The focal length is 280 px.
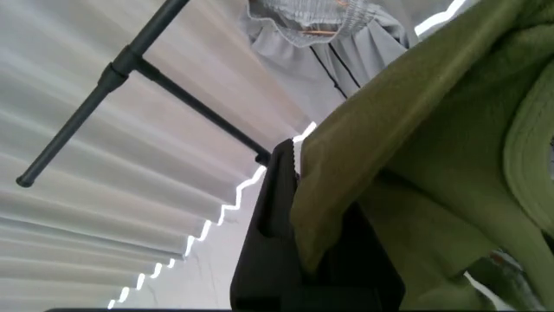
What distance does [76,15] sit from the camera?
91.6 centimetres

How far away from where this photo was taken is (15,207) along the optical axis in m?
1.278

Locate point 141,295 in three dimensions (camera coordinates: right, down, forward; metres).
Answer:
(-0.941, 0.974, 1.972)

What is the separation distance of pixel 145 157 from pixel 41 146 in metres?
0.405

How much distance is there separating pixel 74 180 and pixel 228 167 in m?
0.746

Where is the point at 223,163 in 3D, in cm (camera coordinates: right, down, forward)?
(-28.9, 2.9, 160.3)

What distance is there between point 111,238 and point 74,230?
197mm

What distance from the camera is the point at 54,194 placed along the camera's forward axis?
1.308 meters

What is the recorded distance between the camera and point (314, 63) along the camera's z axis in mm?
631

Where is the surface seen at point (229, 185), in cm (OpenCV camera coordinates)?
(-27.7, 17.2, 174.5)

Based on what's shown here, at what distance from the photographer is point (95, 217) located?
4.859 feet

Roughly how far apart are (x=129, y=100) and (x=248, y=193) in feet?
2.895

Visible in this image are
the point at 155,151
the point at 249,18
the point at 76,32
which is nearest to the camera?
the point at 249,18

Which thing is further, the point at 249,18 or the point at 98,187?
the point at 98,187

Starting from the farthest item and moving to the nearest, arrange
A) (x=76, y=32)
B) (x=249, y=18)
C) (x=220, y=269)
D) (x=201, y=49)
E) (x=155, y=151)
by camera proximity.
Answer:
1. (x=220, y=269)
2. (x=155, y=151)
3. (x=201, y=49)
4. (x=76, y=32)
5. (x=249, y=18)

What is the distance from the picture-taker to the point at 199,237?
188.2 centimetres

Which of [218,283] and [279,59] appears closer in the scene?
[279,59]

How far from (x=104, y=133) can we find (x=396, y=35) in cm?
122.1

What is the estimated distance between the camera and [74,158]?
1.240 m

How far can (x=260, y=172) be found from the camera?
1.714m

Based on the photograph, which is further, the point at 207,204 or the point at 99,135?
the point at 207,204

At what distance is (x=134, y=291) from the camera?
6.661 feet

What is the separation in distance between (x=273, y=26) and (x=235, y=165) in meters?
1.168
